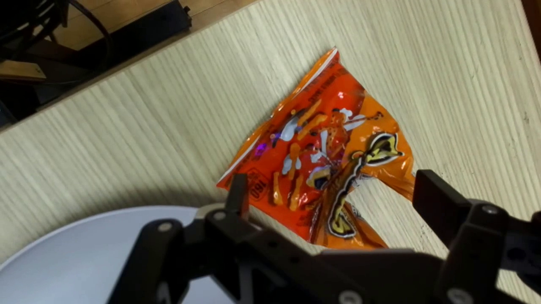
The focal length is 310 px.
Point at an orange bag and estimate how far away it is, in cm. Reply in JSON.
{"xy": [329, 142], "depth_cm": 17.4}
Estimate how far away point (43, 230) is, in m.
0.198
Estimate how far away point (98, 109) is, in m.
0.193
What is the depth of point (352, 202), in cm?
23.7
